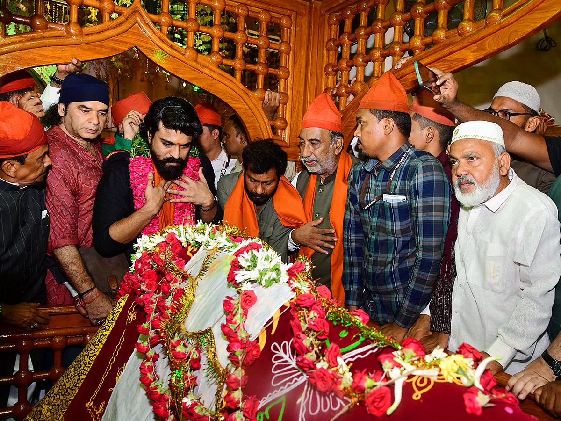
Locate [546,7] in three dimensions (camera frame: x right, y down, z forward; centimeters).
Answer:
(135, -103, 223)

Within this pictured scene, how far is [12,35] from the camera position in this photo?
2.70 metres

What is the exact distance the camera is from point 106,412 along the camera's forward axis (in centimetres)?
196

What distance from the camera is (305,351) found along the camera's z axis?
3.89ft

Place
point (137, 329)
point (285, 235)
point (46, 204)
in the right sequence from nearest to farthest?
1. point (137, 329)
2. point (46, 204)
3. point (285, 235)

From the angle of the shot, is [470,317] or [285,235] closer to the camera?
[470,317]

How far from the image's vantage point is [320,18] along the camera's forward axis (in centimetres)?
361

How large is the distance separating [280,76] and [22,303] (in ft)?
7.94

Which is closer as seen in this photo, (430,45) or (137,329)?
(137,329)

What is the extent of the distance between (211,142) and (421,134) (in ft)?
7.52

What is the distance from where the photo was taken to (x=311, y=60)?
12.0 feet

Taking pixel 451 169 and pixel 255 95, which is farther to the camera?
pixel 255 95

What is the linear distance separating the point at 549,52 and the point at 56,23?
4.87 m

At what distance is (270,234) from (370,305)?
93 cm

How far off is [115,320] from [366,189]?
5.30 ft

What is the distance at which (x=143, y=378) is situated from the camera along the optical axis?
1.72 m

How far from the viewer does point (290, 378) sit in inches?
49.3

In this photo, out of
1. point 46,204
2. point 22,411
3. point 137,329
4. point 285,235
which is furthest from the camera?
point 285,235

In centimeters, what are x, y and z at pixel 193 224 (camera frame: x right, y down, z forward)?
(-48, 8, 245)

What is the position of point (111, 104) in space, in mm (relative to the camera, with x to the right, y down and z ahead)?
(-2781, -1738, 7242)

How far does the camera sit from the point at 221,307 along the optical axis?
1.63m

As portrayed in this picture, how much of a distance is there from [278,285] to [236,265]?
212mm

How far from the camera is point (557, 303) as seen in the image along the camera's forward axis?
204 centimetres
